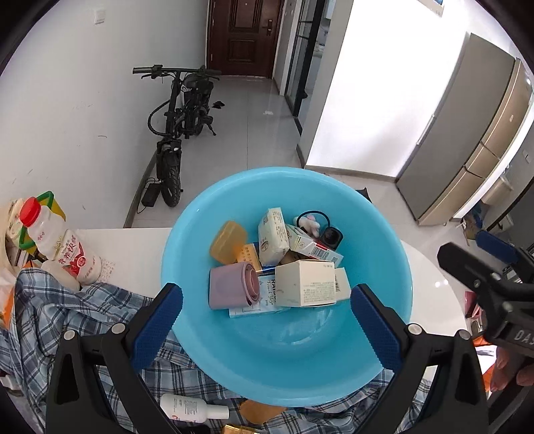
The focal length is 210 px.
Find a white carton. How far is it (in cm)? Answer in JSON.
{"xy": [305, 284], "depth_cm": 22.7}
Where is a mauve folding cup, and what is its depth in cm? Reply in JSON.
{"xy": [231, 288], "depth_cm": 25.2}
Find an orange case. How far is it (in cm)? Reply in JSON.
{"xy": [227, 241], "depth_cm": 28.0}
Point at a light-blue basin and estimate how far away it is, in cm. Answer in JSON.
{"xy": [300, 360], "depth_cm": 22.7}
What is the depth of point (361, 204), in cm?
28.3
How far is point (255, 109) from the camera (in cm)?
219.7
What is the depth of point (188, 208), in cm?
23.4
